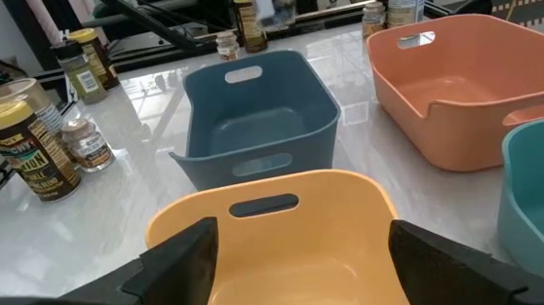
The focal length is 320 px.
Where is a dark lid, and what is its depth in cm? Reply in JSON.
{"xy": [67, 49], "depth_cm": 55.0}
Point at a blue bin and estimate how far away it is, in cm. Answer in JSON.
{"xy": [266, 115], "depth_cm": 42.8}
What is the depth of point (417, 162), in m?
0.316
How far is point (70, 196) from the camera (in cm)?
37.1
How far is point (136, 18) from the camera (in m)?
0.645
